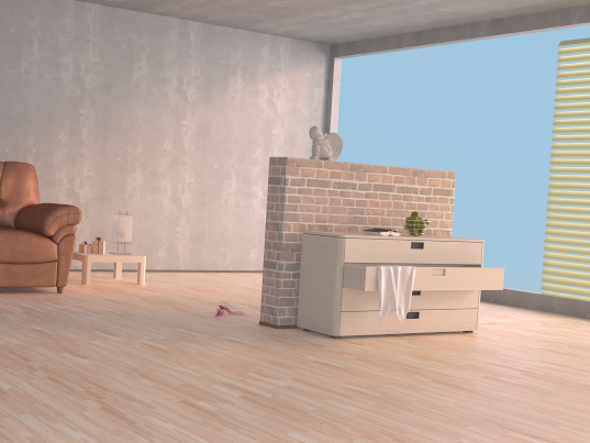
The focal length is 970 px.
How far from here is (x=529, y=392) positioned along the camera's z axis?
4354 millimetres

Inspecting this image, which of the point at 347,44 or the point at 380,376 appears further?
the point at 347,44

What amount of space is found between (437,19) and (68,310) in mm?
4341

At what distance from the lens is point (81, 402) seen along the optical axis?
12.0ft

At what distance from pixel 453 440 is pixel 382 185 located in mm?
3169

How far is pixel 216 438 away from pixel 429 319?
304 centimetres

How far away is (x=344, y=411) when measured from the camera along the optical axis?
3.76 m

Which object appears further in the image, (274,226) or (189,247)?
(189,247)

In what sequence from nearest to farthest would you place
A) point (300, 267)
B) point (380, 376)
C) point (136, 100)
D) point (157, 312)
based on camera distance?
point (380, 376), point (300, 267), point (157, 312), point (136, 100)

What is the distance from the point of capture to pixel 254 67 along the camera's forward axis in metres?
10.0

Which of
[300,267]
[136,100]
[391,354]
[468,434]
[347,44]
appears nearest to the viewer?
[468,434]

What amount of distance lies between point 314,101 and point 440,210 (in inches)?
160

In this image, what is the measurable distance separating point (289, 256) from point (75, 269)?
3.68m

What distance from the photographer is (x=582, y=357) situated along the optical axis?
552 cm

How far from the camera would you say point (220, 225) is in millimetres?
9932

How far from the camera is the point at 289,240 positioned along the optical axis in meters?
6.01

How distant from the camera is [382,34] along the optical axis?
9.68m

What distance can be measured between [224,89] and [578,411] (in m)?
6.52

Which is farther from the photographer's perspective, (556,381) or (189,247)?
(189,247)

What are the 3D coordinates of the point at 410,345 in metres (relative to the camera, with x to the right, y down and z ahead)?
(0.67, 0.72, 5.60)

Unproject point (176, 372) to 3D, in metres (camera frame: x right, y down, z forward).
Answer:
(-0.53, 0.68, 4.38)

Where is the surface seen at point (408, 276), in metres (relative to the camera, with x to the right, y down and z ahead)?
(0.66, 0.32, 5.67)

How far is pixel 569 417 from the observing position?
12.7 feet
